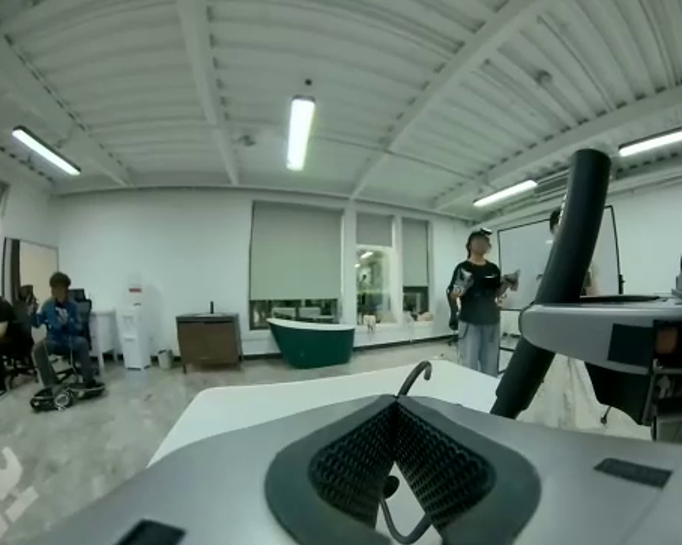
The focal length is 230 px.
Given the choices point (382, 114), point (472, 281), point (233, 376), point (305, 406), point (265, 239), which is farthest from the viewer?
point (265, 239)

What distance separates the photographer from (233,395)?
1.011m

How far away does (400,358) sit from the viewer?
3.186m

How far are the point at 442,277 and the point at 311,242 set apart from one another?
8.667 feet

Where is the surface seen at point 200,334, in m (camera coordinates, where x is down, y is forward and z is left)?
(0.740, 2.679, 1.789)

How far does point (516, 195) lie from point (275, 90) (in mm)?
4016

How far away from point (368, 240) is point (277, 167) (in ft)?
6.324

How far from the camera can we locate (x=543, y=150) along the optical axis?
1.864m

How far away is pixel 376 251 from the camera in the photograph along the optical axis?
407.4 cm

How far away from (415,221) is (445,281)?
1.387 meters

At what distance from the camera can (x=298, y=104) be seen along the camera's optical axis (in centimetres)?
159.9

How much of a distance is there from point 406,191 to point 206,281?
358.7 cm

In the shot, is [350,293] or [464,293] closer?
[464,293]

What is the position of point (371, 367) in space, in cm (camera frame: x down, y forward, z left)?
(128.7, 289.2, -38.6)

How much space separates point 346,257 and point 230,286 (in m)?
1.896

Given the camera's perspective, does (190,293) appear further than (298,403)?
Yes

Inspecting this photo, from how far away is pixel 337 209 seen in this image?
3.941m

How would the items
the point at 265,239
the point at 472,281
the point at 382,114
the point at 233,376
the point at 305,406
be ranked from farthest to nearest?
the point at 265,239 > the point at 233,376 > the point at 382,114 > the point at 472,281 > the point at 305,406

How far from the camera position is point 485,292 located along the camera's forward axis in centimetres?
150.1

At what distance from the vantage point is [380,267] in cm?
408.9

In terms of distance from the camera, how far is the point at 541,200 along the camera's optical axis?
2815mm

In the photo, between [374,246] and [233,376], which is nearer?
[233,376]

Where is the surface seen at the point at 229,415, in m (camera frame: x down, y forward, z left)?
(0.639, 0.917, 0.542)
